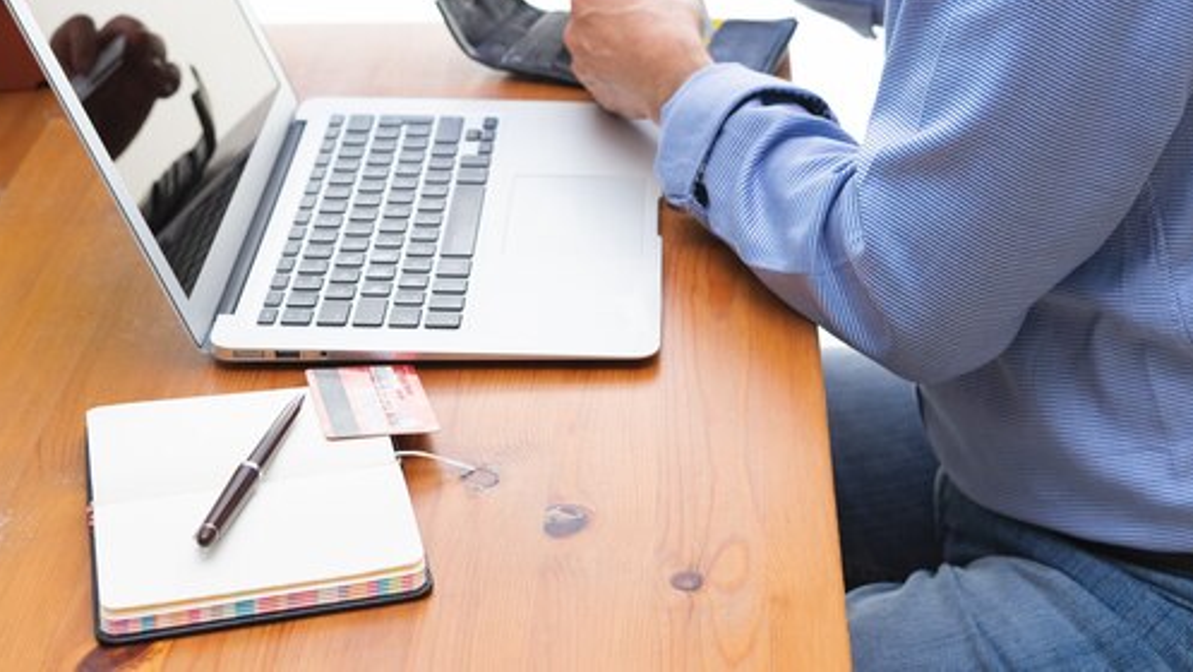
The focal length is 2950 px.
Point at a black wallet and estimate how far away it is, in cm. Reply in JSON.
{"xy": [543, 30], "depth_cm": 181.9}
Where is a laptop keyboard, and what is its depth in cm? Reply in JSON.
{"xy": [385, 224], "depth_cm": 157.8}
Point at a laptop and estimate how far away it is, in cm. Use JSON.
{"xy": [320, 164], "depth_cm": 166.2}
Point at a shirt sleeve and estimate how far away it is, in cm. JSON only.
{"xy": [985, 73], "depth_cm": 136.5}
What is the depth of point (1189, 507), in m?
1.44
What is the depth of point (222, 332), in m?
1.48
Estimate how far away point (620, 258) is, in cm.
155.3
